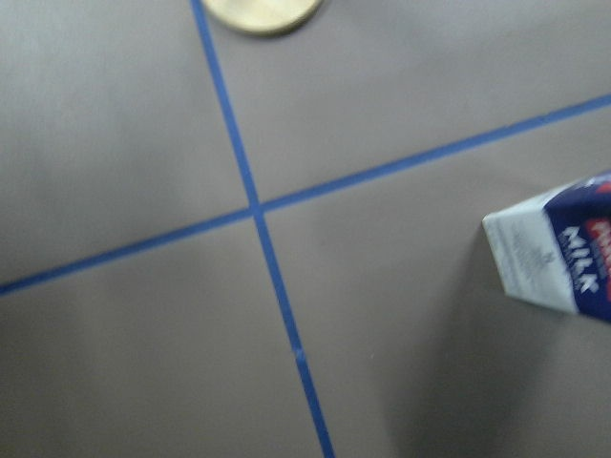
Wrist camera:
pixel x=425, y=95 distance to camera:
0.409 meters.
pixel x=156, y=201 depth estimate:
0.423 meters.
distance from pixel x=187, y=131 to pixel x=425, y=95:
0.225 meters.
